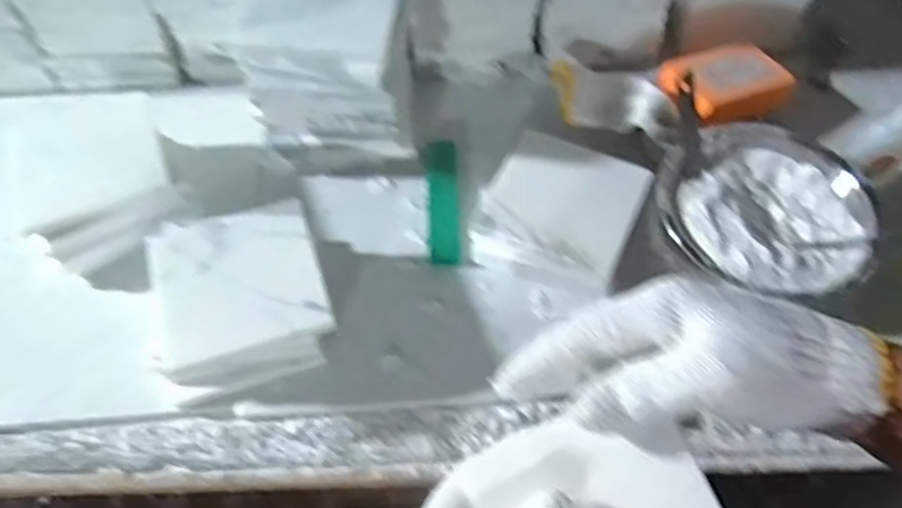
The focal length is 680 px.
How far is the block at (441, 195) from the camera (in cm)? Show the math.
Edges: (441, 140), (445, 264)
True size ≈ 9.6 cm
Apparent size = √((445 - 441)² + (264 - 140)²) = 124 px
Depth = focal length · true size / apparent size = 680 · 9.6 / 124 = 52.6 cm
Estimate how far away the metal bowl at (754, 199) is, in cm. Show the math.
Edges: (659, 215), (878, 215)
True size ≈ 16.3 cm
Apparent size = 878 - 659 = 219 px
Depth = focal length · true size / apparent size = 680 · 16.3 / 219 = 50.6 cm
